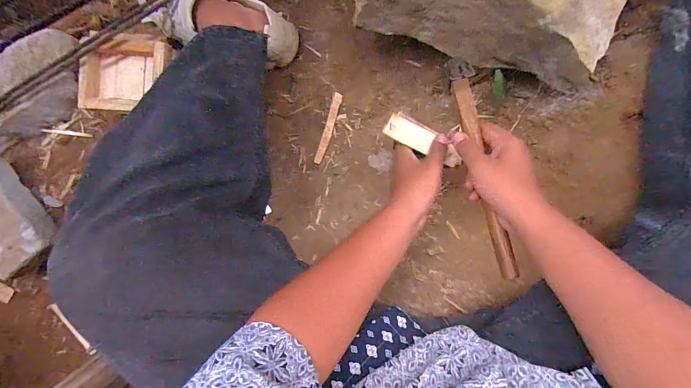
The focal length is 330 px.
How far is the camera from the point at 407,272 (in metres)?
0.593

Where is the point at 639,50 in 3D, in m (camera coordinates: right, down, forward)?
(0.413, -0.202, 0.458)

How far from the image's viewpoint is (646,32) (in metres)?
0.459

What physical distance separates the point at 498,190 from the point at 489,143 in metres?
0.070

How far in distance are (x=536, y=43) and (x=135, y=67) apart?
25.71 inches

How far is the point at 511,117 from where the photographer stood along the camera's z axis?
533 mm

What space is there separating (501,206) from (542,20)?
0.802ft

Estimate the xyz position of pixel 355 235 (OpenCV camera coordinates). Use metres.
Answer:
(0.010, 0.046, 0.356)

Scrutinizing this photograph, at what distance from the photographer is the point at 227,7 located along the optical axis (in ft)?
1.745

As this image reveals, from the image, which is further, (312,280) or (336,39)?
(336,39)

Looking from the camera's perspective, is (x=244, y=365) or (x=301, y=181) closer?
(x=244, y=365)

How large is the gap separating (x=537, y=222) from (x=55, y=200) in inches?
35.25

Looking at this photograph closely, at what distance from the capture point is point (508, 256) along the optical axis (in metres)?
0.383

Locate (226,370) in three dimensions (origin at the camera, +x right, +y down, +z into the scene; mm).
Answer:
(-85, 126, 232)

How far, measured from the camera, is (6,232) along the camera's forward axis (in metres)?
0.629

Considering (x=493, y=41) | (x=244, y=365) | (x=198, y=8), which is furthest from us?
(x=198, y=8)

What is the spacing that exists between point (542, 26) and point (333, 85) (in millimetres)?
334

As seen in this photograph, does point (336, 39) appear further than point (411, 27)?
Yes

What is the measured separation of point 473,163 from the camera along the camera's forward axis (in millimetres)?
379

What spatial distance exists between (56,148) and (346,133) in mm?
601

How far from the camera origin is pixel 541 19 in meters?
0.403

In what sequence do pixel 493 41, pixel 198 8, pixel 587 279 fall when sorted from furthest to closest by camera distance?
1. pixel 198 8
2. pixel 493 41
3. pixel 587 279

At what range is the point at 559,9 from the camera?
0.391 m
